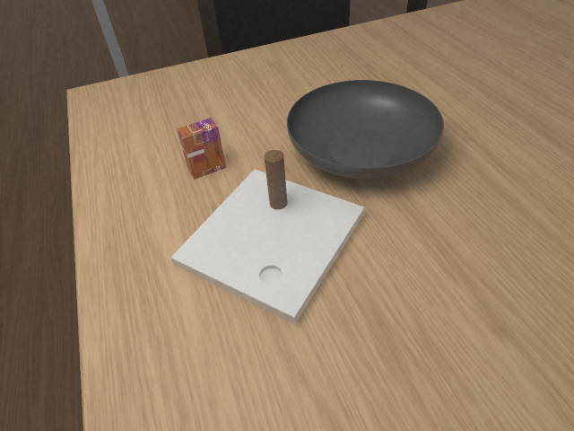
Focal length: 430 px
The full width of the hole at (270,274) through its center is 2.0 centimeters.
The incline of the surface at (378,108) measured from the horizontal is 33°.
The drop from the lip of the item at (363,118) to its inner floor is 4.1 centimeters.
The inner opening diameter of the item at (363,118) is 16.9 centimeters.
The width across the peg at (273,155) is 1.8 centimeters.
